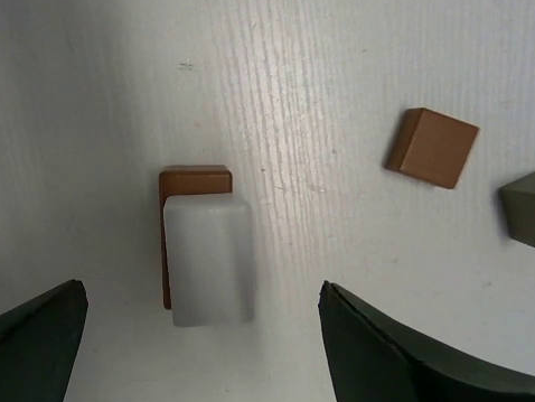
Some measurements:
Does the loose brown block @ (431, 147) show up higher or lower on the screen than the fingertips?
higher
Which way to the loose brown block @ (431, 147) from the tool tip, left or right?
right
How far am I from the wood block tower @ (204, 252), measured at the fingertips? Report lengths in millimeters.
14 millimeters
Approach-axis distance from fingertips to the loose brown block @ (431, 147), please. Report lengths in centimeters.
7.5 centimeters
